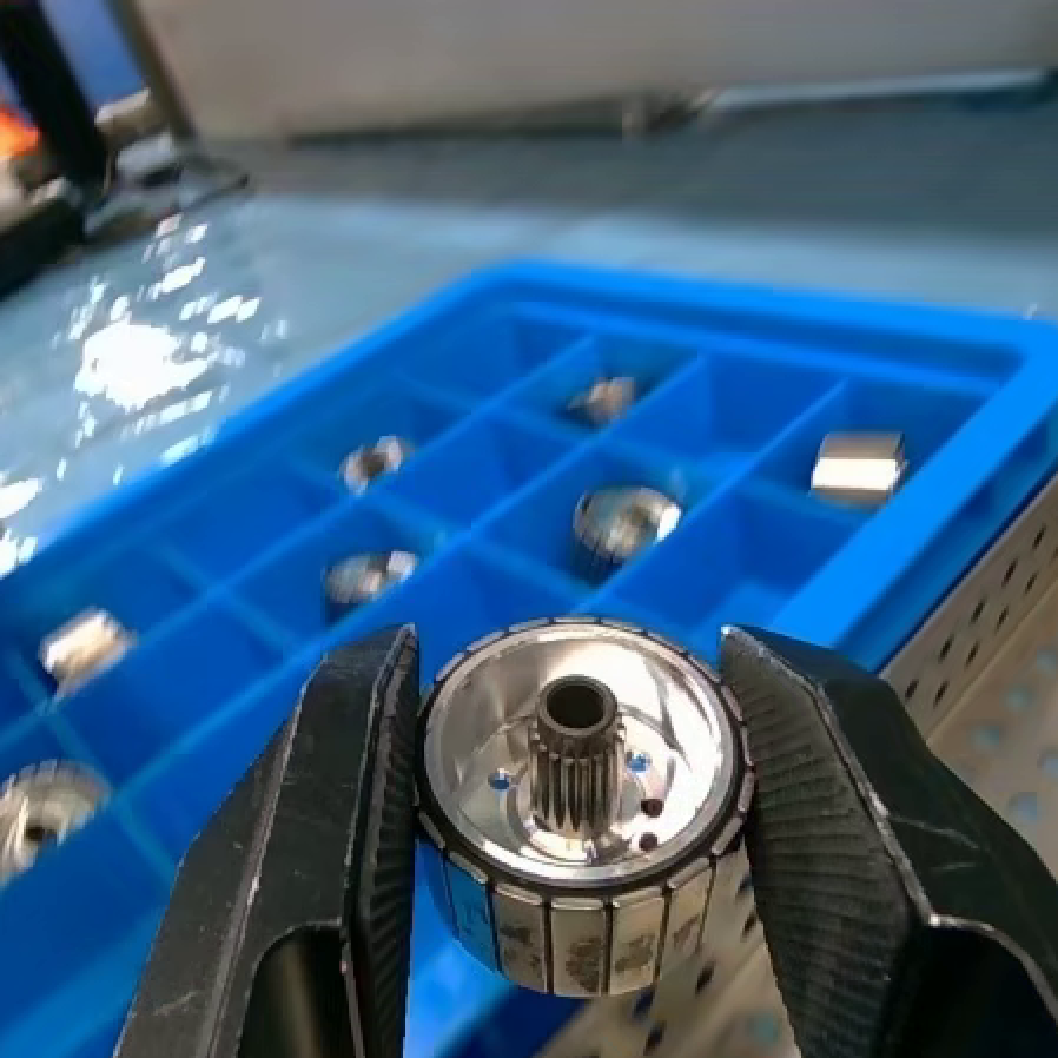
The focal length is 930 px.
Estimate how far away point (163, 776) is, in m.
0.21
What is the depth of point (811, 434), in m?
0.26
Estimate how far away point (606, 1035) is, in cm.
14.9
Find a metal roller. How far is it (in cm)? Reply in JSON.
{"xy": [583, 766], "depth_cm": 8.0}
